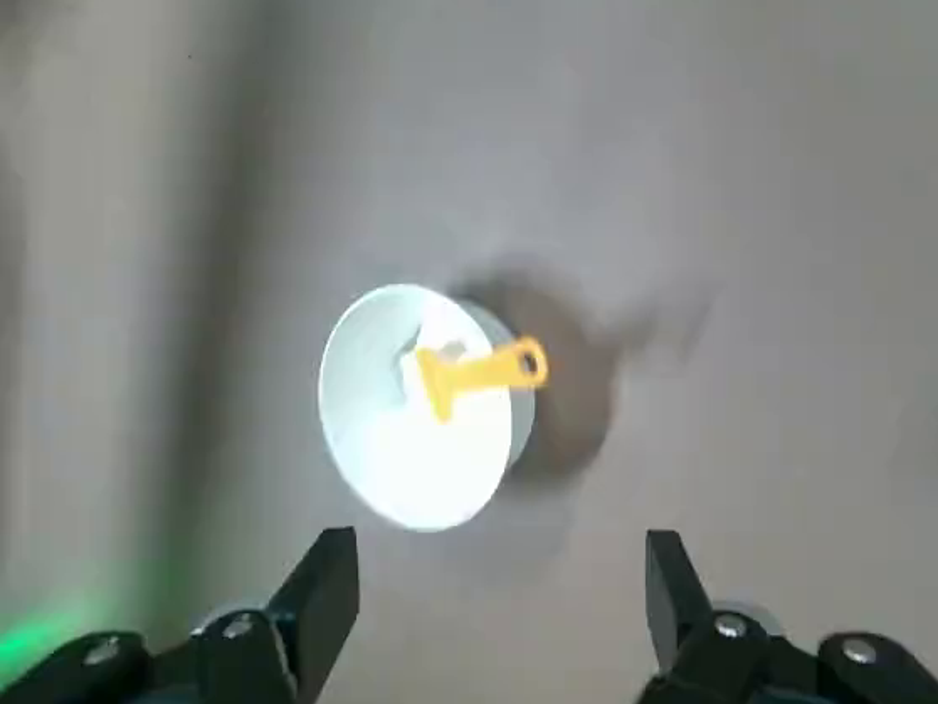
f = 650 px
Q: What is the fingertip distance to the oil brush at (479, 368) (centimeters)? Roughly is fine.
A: 14 cm
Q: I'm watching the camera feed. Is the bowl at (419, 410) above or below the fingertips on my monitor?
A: above
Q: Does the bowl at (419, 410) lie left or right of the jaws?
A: left
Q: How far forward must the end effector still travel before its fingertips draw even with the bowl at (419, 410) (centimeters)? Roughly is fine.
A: 20 cm
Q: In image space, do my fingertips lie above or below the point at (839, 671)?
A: above
